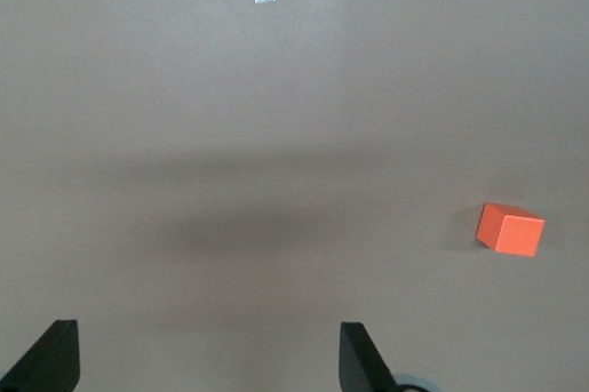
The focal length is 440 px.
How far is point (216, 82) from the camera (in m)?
0.543
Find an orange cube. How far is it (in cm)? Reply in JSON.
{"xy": [511, 229], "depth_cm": 53.1}
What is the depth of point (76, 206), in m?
0.578
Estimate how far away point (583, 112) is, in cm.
54.6
